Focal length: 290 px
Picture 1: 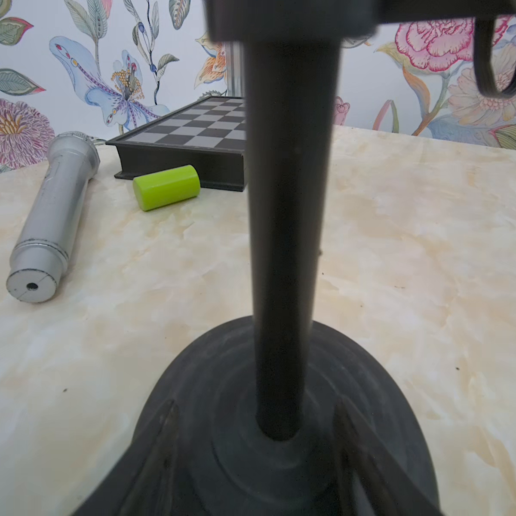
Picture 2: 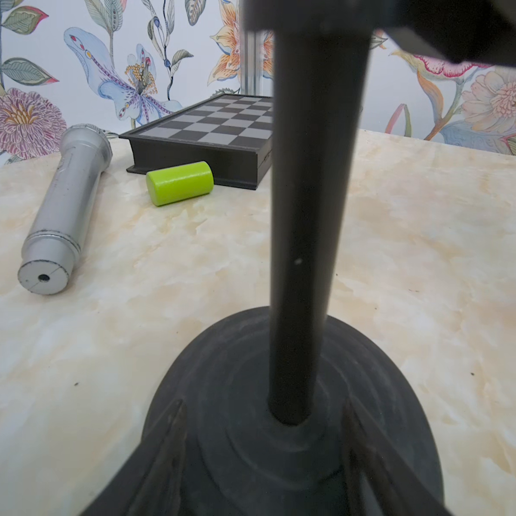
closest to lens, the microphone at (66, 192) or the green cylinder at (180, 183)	microphone
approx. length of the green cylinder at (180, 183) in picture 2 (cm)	6.0
